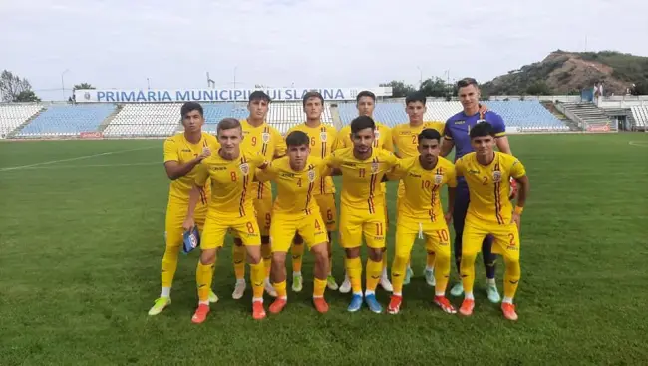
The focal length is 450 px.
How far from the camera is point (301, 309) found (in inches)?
184

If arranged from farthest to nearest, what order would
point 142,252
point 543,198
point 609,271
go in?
point 543,198
point 142,252
point 609,271

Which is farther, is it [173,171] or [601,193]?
[601,193]

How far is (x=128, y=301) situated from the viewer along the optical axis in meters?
4.98

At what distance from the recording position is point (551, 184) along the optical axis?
1234cm

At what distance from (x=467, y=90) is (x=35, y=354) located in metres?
4.92

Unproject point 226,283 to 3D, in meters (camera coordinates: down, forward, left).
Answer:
(1.25, 5.55, 1.21)

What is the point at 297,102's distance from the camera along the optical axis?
55062mm

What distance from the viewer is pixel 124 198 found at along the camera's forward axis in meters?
11.3

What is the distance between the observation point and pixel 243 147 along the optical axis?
17.7 ft

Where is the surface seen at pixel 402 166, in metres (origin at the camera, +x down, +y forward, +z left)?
(-0.18, 4.79, -0.84)

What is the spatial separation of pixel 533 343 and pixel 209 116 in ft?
165

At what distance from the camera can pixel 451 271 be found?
5.84m

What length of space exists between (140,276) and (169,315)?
1466 mm

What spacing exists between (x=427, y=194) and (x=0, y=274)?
5.61 m

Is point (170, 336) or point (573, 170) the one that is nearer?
point (170, 336)

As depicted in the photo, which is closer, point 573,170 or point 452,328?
point 452,328

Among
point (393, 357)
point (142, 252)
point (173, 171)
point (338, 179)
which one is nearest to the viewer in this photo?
point (393, 357)

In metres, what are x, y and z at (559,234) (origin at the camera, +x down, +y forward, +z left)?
(0.85, 7.32, -3.87)

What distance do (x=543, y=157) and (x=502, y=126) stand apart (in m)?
16.8

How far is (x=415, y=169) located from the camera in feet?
15.6

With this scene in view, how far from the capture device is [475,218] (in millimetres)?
4719

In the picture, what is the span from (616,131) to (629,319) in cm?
4792
